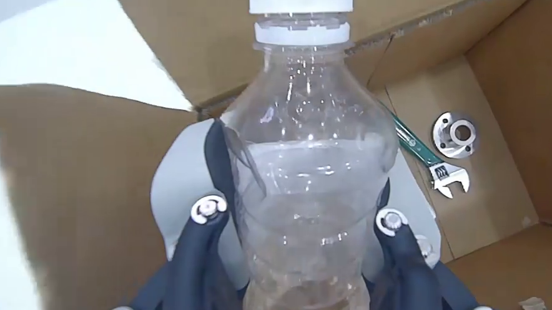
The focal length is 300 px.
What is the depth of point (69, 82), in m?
0.380
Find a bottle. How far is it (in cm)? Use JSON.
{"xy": [312, 143], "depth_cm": 8.9}
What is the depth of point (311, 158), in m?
0.089
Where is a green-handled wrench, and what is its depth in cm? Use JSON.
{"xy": [443, 173], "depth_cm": 35.2}
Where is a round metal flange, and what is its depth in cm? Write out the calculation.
Pixel: (454, 131)
Endpoints: (452, 158), (456, 113)
Apparent size = sqrt((456 - 452)^2 + (158 - 113)^2) = 45 px
Physical size ≈ 5.6 cm
Depth = focal length * physical size / apparent size = 300 * 5.6 / 45 = 37.3 cm
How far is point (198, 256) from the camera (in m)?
0.077
